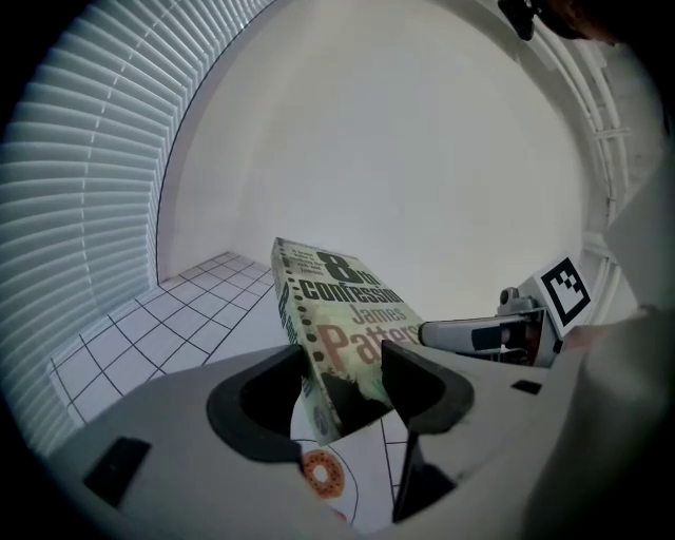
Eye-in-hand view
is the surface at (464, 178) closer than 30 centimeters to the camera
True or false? False.
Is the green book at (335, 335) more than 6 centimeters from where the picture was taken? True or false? True.
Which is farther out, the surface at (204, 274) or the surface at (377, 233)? The surface at (377, 233).
